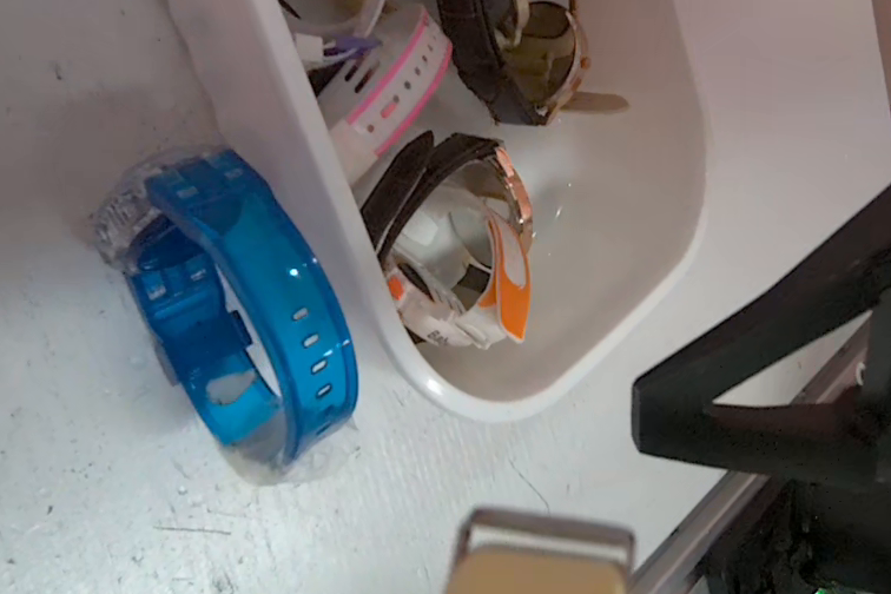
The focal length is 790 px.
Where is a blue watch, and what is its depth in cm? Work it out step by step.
Location: (219, 237)
Opposite edges: (168, 165), (308, 445)
Size in pixels = sqrt((308 - 168)^2 + (445 - 165)^2) = 313 px
True size: about 6.9 cm
Distance = focal length * true size / size in pixels = 790 * 6.9 / 313 = 17.4 cm
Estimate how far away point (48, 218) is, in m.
0.20
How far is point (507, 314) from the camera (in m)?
0.22
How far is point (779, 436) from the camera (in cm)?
17.3
